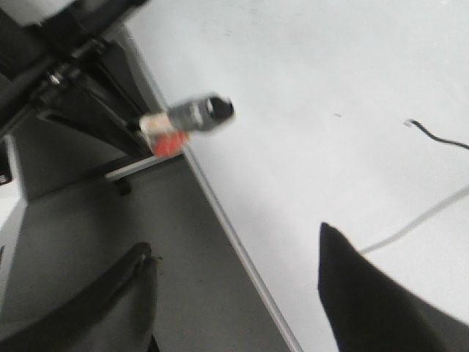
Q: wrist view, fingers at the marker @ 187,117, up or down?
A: Up.
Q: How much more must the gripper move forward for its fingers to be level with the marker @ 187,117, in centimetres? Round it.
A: 10cm.
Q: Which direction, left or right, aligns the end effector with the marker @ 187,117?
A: Left.
